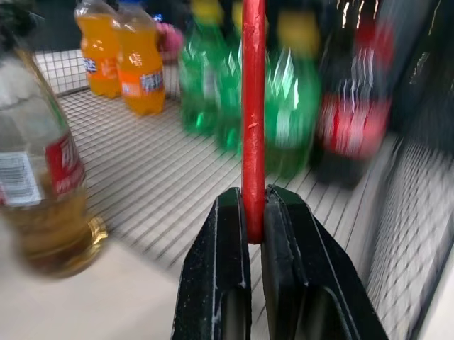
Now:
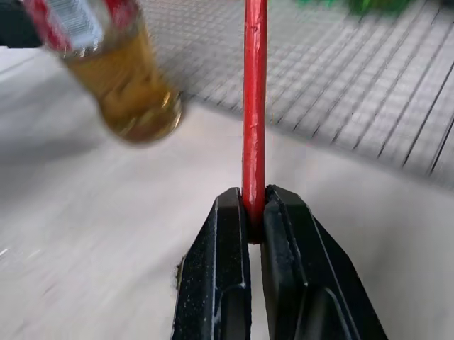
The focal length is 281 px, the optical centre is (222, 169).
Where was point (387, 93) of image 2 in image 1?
hidden
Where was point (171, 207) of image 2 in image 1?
out of view
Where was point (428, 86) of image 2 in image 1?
hidden
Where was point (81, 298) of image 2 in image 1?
out of view
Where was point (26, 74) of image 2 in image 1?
out of view
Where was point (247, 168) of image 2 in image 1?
moved
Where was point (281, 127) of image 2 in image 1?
hidden
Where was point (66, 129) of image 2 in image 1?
out of view
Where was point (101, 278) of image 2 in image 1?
out of view
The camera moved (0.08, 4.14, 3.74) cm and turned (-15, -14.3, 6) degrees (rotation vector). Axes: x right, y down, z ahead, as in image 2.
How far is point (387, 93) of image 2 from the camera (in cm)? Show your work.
Same point in image 1: hidden, so can't triangulate
Estimated depth ≈ 19.0 cm
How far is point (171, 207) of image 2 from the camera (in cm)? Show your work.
Same point in image 1: out of view, so can't triangulate
Estimated depth ≈ 17.0 cm
